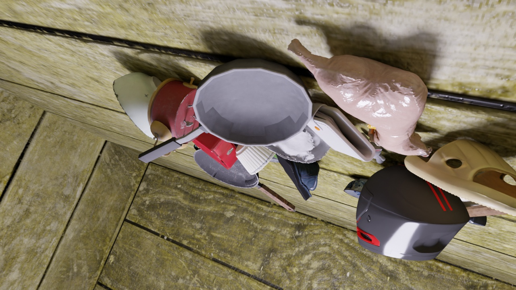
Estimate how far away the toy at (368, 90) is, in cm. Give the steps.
Opposite edges: (288, 49), (427, 94)
Physical size across the view ≈ 19.4 cm
Size in pixels = √((427 − 288)² + (94 − 49)²) = 146 px
Focal length ≈ 370 px
Distance from the camera = focal length × physical size / size in pixels = 370 × 19.4 / 146 = 49.2 cm
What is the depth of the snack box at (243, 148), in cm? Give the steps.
Opposite edges: (236, 149), (277, 158)
Physical size across the view ≈ 11.7 cm
Size in pixels = √((277 − 236)² + (158 − 149)²) = 42 px
Distance from the camera = focal length × physical size / size in pixels = 370 × 11.7 / 42 = 103.1 cm
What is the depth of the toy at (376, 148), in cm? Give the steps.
Opposite edges: (363, 128), (381, 163)
Physical size across the view ≈ 7.2 cm
Size in pixels = √((381 − 363)² + (163 − 128)²) = 39 px
Distance from the camera = focal length × physical size / size in pixels = 370 × 7.2 / 39 = 68.3 cm
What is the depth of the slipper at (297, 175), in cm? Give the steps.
Opposite edges: (276, 154), (307, 199)
Physical size across the view ≈ 14.7 cm
Size in pixels = √((307 − 276)² + (199 − 154)²) = 55 px
Distance from the camera = focal length × physical size / size in pixels = 370 × 14.7 / 55 = 98.9 cm
